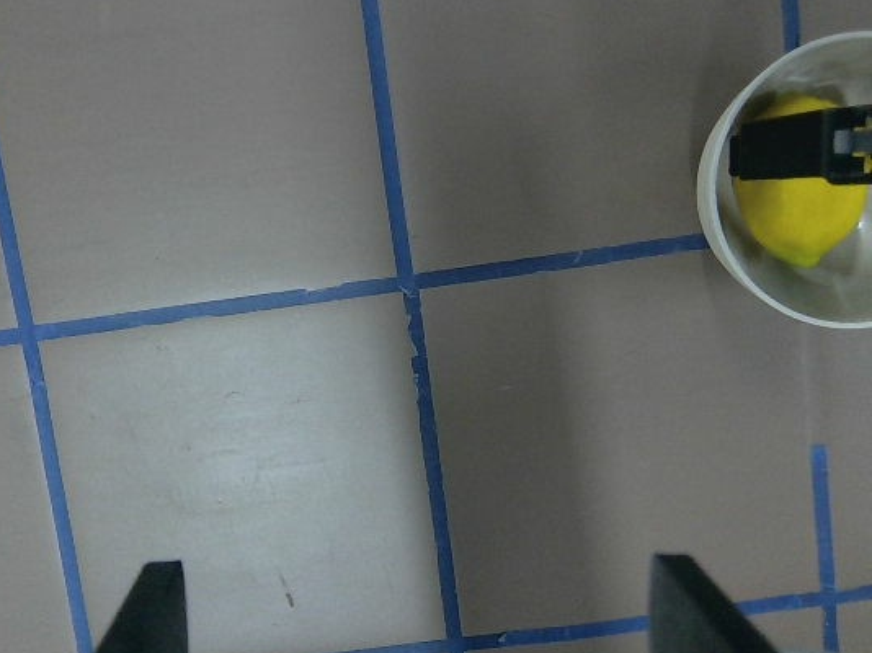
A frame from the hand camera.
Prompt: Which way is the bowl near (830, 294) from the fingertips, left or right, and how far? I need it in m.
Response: 0.259 meters right

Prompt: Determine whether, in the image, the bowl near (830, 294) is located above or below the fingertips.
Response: above

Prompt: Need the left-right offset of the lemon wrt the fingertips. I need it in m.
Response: 0.224 meters right

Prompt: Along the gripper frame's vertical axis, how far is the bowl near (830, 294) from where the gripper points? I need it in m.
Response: 0.030 meters up

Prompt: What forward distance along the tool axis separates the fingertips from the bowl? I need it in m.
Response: about 0.280 meters

